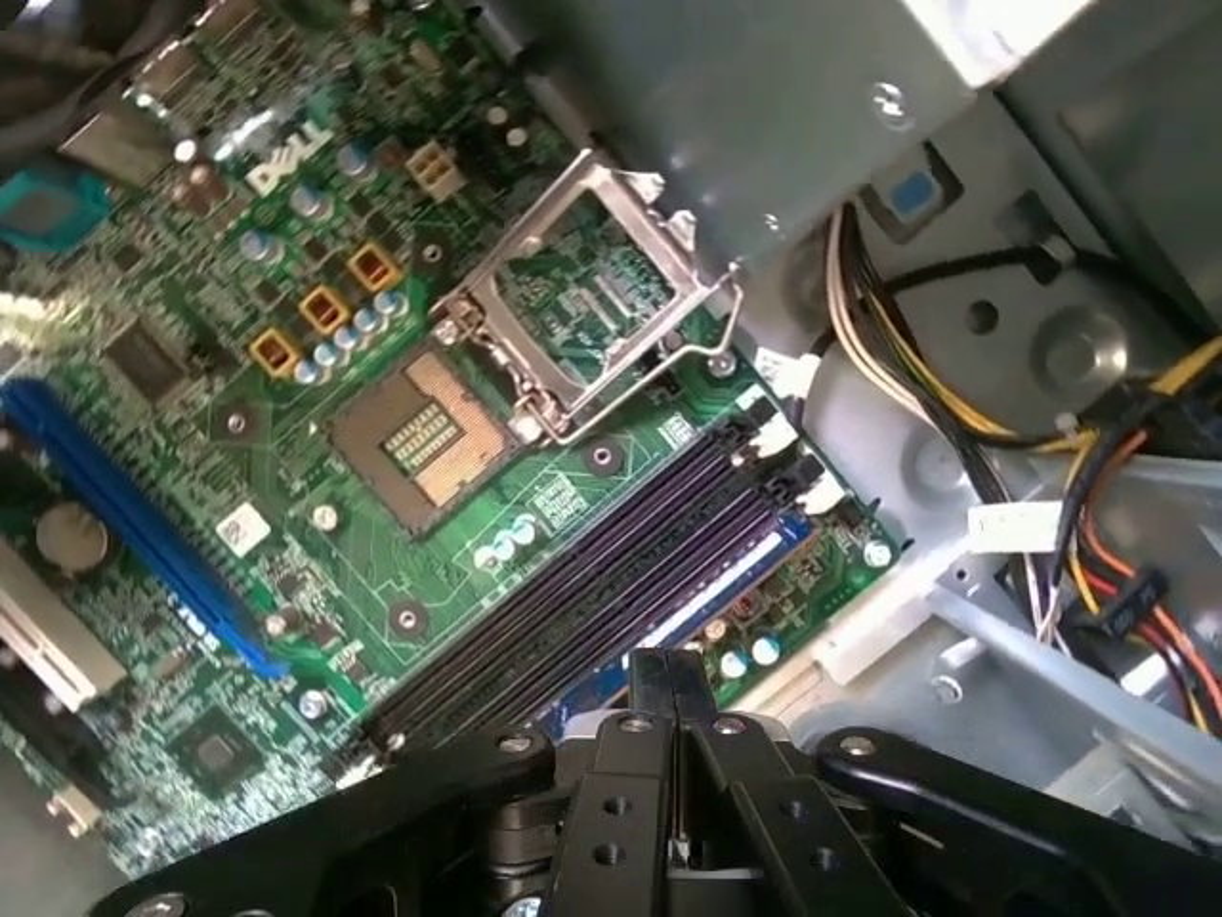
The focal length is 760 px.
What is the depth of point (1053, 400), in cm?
22.9
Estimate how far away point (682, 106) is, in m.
0.146
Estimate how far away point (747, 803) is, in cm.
9.1
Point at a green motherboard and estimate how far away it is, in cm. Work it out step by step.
Position in the image: (235, 335)
Edge pixels: (94, 234), (465, 629)
Span in pixels = √((465 - 94)² + (629 - 234)²) = 542 px
Real span ≈ 15.5 cm
Depth = focal length × real span / span in pixels = 760 × 15.5 / 542 = 21.7 cm
